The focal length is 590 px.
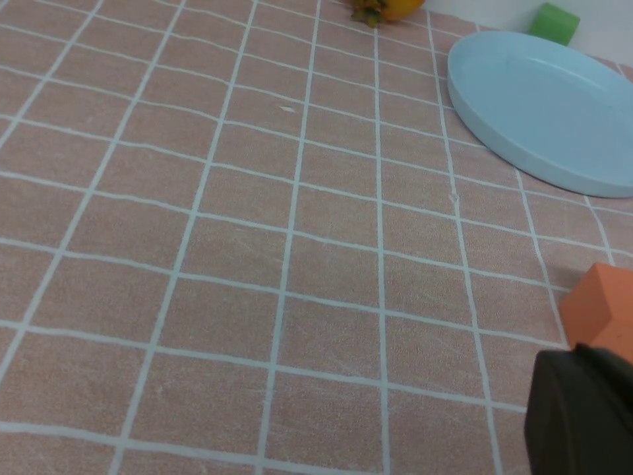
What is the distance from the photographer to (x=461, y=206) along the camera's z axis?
14.98 inches

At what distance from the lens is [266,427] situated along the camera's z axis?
240 millimetres

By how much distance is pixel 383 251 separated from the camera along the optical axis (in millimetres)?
342

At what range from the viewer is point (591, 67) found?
0.511m

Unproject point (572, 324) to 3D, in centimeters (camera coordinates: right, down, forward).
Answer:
(13.2, 4.5, 30.2)

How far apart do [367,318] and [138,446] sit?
0.418 ft

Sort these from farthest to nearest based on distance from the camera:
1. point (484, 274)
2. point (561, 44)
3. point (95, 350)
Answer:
point (561, 44), point (484, 274), point (95, 350)

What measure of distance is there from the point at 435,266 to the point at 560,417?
0.838 ft

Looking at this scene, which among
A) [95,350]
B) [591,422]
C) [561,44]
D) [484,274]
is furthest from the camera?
[561,44]

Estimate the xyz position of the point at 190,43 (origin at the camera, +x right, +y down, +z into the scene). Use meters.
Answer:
(-0.092, -0.142, 0.444)

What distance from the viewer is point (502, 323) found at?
0.327 meters

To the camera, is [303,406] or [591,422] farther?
[303,406]

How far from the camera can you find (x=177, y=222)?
1.013 feet

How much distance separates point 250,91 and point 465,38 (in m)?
0.185

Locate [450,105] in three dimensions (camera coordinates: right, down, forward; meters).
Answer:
(0.103, -0.101, 0.455)

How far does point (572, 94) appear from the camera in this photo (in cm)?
49.7

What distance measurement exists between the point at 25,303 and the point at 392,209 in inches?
8.22

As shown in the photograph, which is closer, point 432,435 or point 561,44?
point 432,435

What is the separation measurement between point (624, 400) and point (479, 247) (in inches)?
10.72

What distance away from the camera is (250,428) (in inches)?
9.36

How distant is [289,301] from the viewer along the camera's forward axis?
29.4 cm

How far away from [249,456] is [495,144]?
0.909 ft
